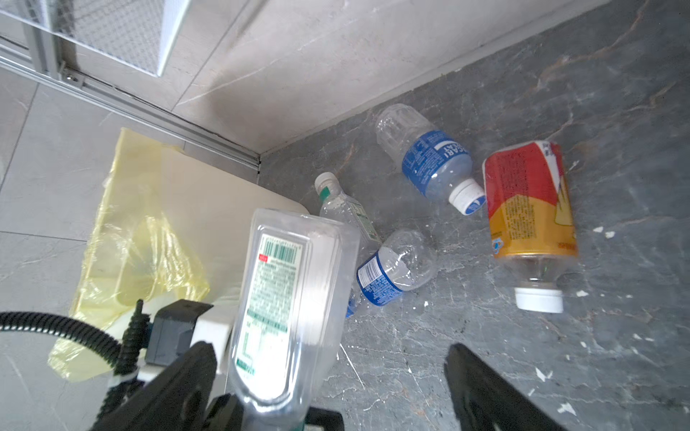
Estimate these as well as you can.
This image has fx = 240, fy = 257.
Question: Checking: how far is the spot at 418,377 from my camera right now?
Answer: 28.5 cm.

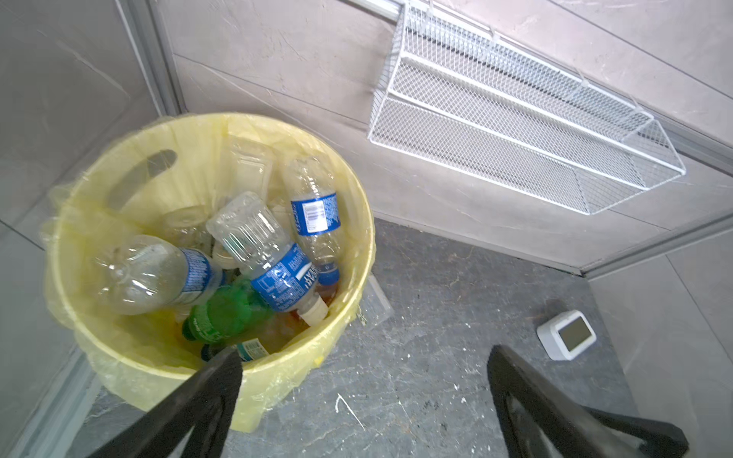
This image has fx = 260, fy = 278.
Question: Checking: how far is the spot at 546,357 from my camera right now?
Answer: 62.1 cm.

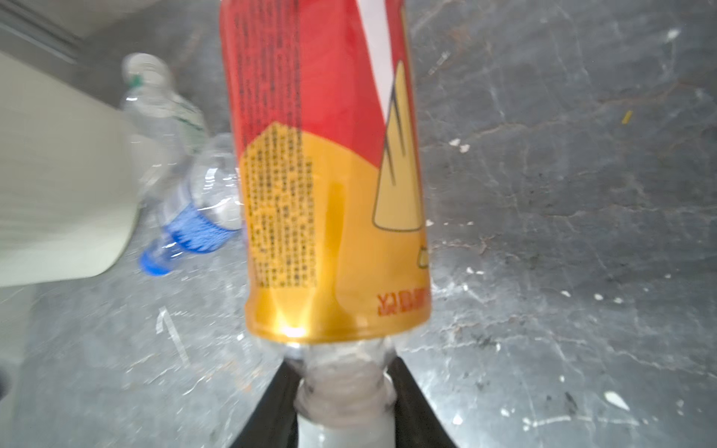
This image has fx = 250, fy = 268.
Question: Checking: how far is the spot at 484,177 from my camera right now?
Answer: 15.9 cm.

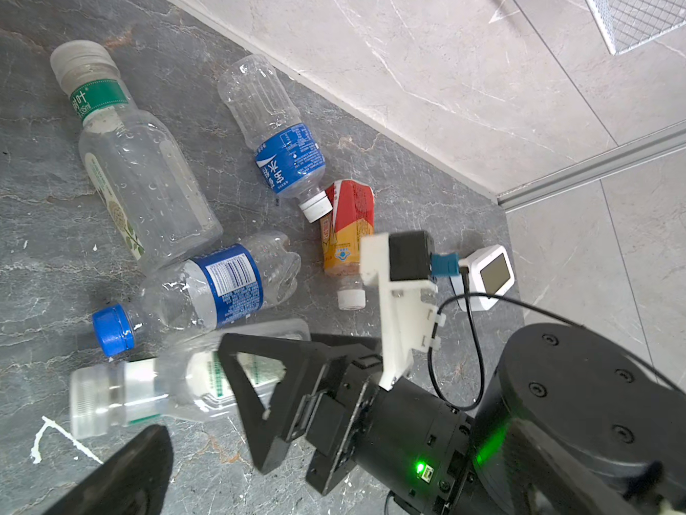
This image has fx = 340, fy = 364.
Question: Checking: how far is the spot at 500,173 from my camera right now?
Answer: 73.9 cm.

